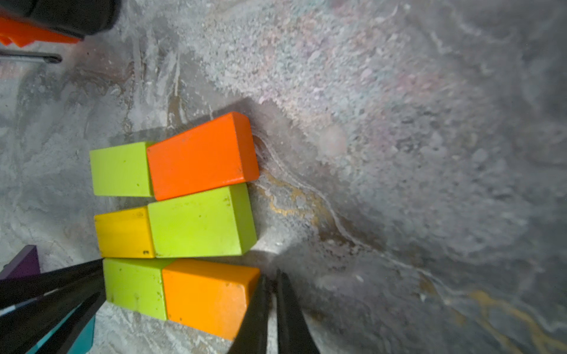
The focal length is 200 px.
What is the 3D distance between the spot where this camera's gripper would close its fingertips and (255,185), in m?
0.046

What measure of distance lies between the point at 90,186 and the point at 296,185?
17.3cm

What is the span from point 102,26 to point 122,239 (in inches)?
5.15

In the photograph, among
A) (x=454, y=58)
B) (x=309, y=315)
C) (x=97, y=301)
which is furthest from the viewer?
(x=97, y=301)

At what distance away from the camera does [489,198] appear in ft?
0.211

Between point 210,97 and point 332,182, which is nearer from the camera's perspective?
point 332,182

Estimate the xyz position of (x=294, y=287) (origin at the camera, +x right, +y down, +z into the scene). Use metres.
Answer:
(0.010, 0.051, 0.094)

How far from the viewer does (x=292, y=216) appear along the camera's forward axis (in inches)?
3.62

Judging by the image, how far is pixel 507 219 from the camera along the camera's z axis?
6.3 centimetres

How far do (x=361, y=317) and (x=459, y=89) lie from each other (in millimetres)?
88

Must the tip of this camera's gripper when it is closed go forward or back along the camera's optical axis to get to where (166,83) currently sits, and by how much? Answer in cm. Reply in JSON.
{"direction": "forward", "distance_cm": 2.3}

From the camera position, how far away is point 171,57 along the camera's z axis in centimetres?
11.5

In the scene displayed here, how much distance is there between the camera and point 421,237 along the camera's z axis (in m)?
0.073

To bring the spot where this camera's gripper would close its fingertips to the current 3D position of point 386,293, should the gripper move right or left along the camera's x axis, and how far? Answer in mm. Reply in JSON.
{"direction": "right", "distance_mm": 44}

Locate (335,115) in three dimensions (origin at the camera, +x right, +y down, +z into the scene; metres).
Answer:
(0.025, -0.022, 0.081)

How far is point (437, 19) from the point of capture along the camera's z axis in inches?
2.61

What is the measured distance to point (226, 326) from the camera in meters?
0.091

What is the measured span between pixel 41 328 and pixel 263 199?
14.6 cm

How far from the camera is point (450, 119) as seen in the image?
0.220ft

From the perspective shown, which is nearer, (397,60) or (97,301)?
(397,60)

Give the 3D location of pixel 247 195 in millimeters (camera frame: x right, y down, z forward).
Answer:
(-13, 10, 96)

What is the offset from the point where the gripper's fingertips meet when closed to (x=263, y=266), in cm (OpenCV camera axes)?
(-0.6, -0.6, 0.5)

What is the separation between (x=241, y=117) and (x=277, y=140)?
0.019 metres

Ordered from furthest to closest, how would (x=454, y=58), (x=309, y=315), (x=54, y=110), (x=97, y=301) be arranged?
(x=54, y=110) > (x=97, y=301) > (x=309, y=315) > (x=454, y=58)

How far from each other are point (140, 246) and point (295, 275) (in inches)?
3.54

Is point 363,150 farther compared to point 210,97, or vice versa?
point 210,97

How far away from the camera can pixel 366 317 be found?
82 mm
